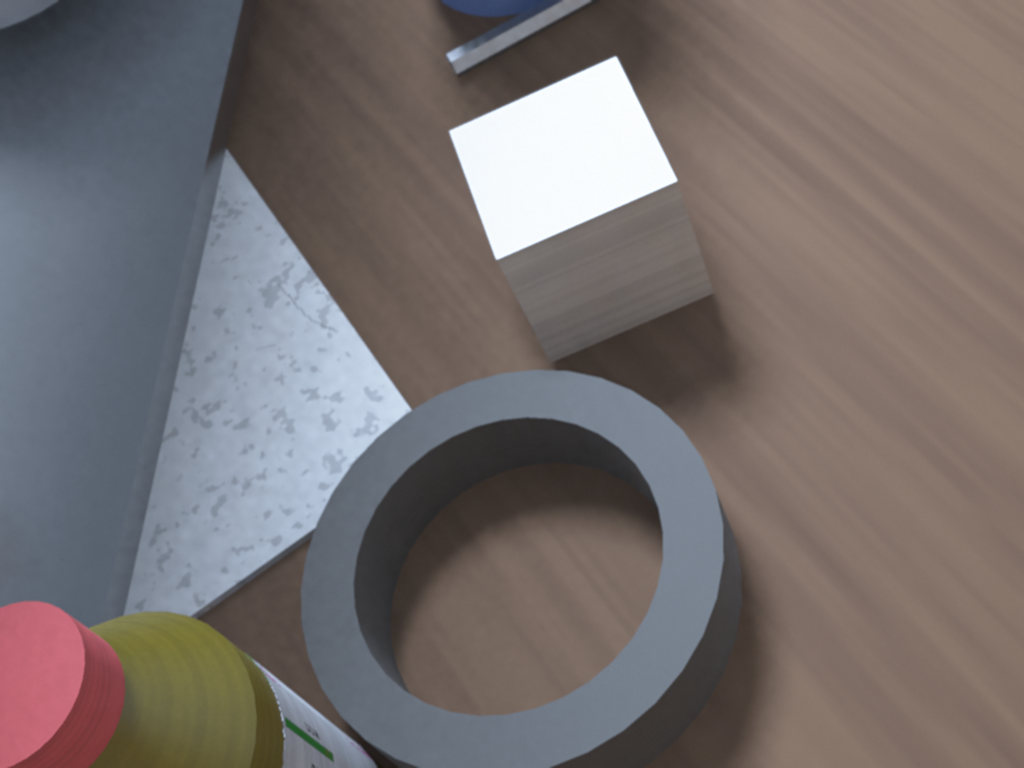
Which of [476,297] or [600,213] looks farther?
[476,297]

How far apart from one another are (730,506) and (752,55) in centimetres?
15.0

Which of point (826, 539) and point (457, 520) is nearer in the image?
point (826, 539)

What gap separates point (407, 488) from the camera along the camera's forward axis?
36.1 centimetres

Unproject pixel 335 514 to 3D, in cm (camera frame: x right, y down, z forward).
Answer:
(-4.4, 3.2, 35.6)

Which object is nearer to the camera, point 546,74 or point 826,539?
point 826,539

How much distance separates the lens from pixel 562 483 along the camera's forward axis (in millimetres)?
369

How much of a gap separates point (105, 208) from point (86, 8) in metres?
0.10

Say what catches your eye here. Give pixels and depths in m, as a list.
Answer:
- cube (582, 210): 0.352 m

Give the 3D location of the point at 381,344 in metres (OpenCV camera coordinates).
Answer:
(-0.038, -0.011, 0.412)

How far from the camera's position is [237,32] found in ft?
1.61

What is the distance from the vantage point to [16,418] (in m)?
0.42

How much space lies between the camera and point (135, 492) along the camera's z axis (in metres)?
0.40

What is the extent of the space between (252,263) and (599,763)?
0.20 meters

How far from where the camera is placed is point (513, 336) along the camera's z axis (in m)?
0.40

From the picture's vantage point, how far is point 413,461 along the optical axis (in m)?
0.36

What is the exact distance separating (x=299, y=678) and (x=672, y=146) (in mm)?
184

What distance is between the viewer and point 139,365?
0.42 m
